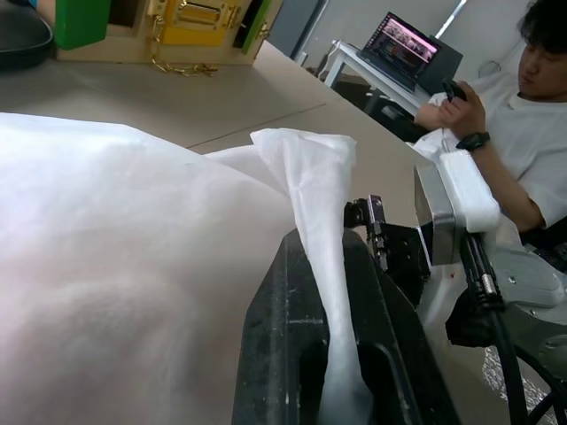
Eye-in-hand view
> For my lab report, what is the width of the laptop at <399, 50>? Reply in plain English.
Just about 0.2 m.
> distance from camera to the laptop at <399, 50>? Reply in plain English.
1.3 m or so.
